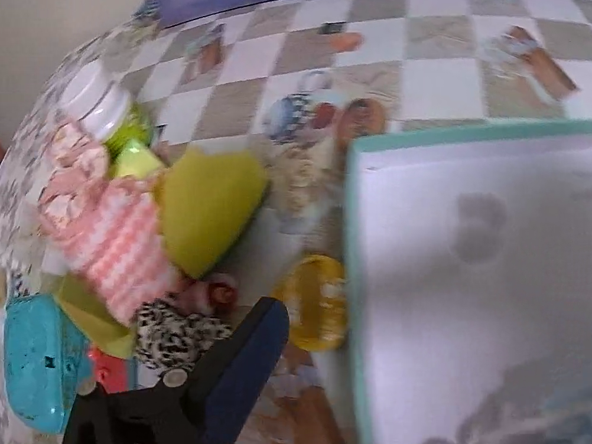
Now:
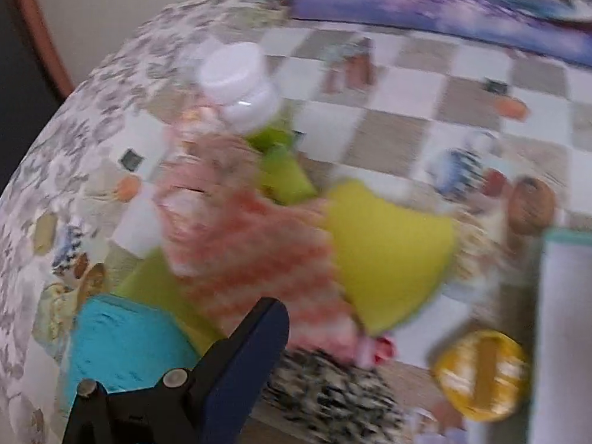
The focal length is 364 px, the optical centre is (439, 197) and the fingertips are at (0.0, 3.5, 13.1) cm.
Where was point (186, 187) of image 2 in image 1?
[60, 193]
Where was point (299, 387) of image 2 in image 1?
[149, 339]
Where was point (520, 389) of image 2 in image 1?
[344, 311]
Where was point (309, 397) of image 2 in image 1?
[154, 345]
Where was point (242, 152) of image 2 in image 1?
[96, 151]
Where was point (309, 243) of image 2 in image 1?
[140, 209]
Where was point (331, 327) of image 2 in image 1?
[162, 277]
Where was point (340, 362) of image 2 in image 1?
[183, 312]
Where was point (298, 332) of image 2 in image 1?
[143, 290]
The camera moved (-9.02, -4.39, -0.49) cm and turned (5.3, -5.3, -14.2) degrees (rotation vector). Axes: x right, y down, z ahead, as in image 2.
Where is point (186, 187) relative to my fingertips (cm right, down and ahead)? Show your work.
In image 1: (60, 193)
Lens distortion: too large to triangulate
Depth by eye ≈ 17.3 cm
Right of the camera ≈ -14.6 cm
Down from the camera ≈ -0.6 cm
From the fingertips = (right, down, depth) - fingertips = (-14.6, -0.6, 17.3) - (0.0, 3.5, 13.1) = (-14.6, -4.1, 4.2) cm
Between the fingers? no
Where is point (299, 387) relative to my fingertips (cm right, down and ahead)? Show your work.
In image 1: (149, 339)
Lens distortion: too large to triangulate
Depth by eye ≈ 15.2 cm
Right of the camera ≈ -6.9 cm
Down from the camera ≈ 9.4 cm
From the fingertips = (right, down, depth) - fingertips = (-6.9, 9.4, 15.2) - (0.0, 3.5, 13.1) = (-6.9, 5.9, 2.1) cm
Between the fingers? no
